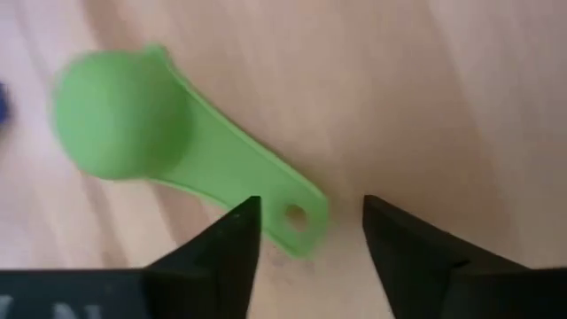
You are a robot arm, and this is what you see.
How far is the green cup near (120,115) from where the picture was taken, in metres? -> about 0.110 m
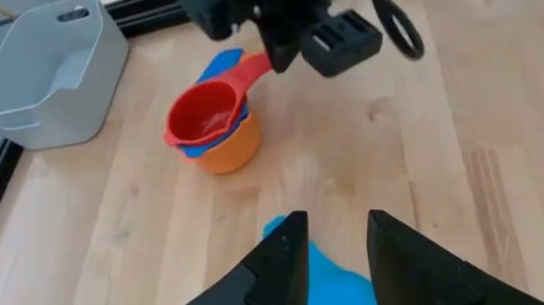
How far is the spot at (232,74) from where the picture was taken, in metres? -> about 0.389 m
